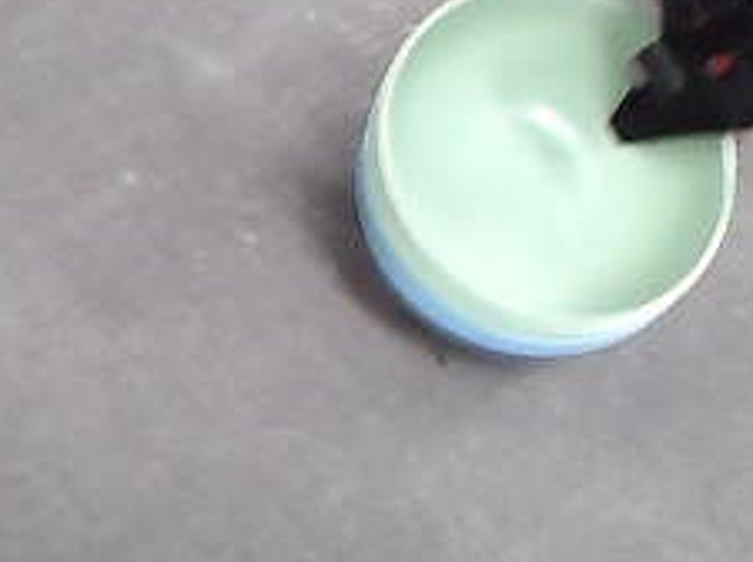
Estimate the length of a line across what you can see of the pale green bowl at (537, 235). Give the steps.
Physical span ≈ 15.3 cm
Edge pixels: (428, 19), (642, 327)
Apparent span = √((642 − 428)² + (327 − 19)²) = 375 px
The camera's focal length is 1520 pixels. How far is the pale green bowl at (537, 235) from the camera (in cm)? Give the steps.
Depth = focal length × physical span / apparent span = 1520 × 15.3 / 375 = 62.0 cm
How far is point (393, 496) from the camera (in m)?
0.595
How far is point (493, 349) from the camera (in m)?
0.633
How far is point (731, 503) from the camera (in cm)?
60.1
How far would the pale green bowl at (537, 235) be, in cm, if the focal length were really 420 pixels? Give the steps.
Depth = focal length × physical span / apparent span = 420 × 15.3 / 375 = 17.1 cm
